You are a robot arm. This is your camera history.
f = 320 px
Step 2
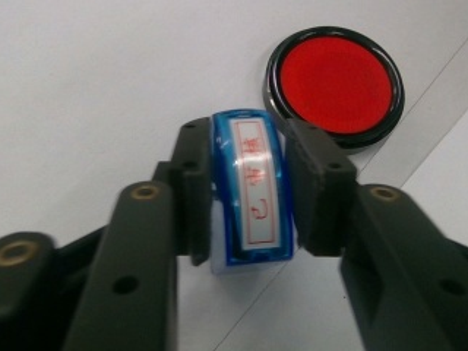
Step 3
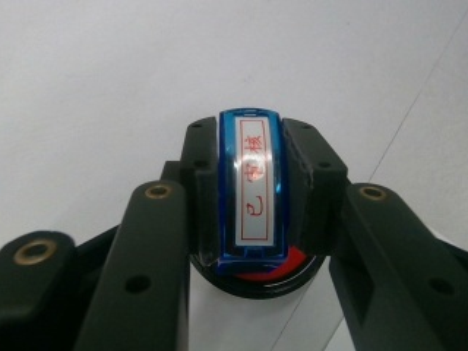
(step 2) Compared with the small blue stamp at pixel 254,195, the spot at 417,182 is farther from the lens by 61 mm.
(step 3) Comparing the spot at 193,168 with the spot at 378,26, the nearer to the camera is the spot at 193,168.
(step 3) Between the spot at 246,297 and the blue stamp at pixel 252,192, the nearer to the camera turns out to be the blue stamp at pixel 252,192.
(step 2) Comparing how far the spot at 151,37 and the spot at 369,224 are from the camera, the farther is the spot at 151,37.
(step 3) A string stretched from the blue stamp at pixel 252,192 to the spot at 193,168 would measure 19 mm.
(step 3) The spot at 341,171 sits 83 mm from the camera.
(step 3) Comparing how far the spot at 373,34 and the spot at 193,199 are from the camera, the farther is the spot at 373,34.
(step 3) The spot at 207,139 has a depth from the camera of 98 mm.
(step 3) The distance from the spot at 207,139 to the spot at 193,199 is 22 mm.
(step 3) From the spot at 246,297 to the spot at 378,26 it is 190 mm.
